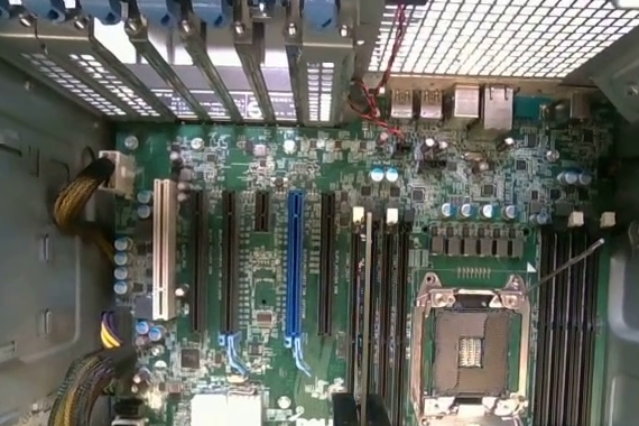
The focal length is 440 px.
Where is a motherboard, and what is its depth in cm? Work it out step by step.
Position in the image: (301, 266)
Endpoints: (114, 291), (605, 287)
Span in pixels = sqrt((605 - 114)^2 + (291 - 287)^2) = 491 px
Actual span ≈ 31.7 cm
Depth = focal length * actual span / span in pixels = 440 * 31.7 / 491 = 28.4 cm
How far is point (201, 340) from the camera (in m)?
0.286
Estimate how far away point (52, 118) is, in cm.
22.4
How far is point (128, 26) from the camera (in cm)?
16.7
